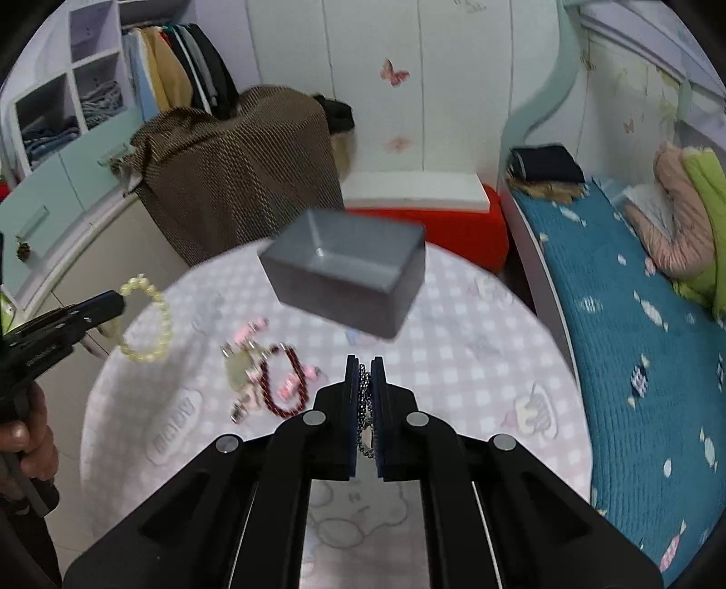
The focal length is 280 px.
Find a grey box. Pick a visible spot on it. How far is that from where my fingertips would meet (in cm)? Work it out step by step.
Where the fingertips would meet: at (364, 372), depth ≈ 12.9 cm
Grey box: at (379, 263), depth ≈ 32.5 cm
Ahead = object depth - fingertip depth = 32.5 - 12.9 = 19.6 cm
Right of the fingertips ≈ 1.9 cm
Down from the fingertips ≈ -7.4 cm
Straight-line distance = √(ahead² + right² + down²) = √(19.6² + 1.9² + (-7.4)²) = 21.0 cm
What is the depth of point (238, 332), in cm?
28.7
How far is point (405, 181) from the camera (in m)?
1.183
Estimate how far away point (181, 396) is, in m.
0.234
